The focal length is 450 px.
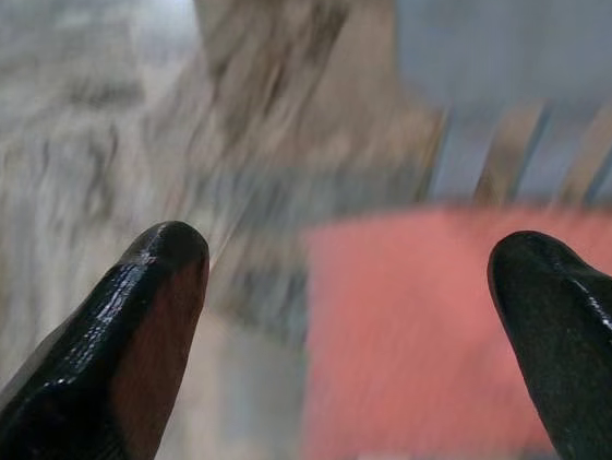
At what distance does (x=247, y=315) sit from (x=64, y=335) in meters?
0.724

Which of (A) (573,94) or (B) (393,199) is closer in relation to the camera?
(A) (573,94)

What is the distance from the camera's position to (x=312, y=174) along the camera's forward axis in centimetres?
89.4

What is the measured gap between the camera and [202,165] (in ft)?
2.992

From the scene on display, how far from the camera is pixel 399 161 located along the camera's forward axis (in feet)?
2.955

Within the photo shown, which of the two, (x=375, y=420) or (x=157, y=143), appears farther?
(x=157, y=143)

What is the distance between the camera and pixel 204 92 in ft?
3.289

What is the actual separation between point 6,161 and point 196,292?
3.414ft

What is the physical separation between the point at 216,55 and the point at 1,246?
2.004 ft

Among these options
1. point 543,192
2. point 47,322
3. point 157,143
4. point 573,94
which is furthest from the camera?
point 157,143

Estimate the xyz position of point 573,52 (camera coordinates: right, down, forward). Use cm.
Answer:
(20.2, -13.4, 32.5)

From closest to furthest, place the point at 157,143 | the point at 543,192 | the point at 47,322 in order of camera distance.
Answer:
the point at 543,192
the point at 47,322
the point at 157,143

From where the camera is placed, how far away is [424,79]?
34.5 cm

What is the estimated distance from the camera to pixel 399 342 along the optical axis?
1.247ft

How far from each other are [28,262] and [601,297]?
3.133 ft

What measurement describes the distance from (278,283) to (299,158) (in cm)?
26.9

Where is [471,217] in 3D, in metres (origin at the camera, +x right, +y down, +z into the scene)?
(0.160, -0.011, 0.425)

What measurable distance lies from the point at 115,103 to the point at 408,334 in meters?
0.882

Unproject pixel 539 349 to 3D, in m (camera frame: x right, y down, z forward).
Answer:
(0.043, 0.022, 0.081)

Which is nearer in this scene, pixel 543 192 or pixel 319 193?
pixel 543 192

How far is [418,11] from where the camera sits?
0.302 m

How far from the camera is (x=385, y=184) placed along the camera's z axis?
0.878m

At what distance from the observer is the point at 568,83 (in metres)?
0.347
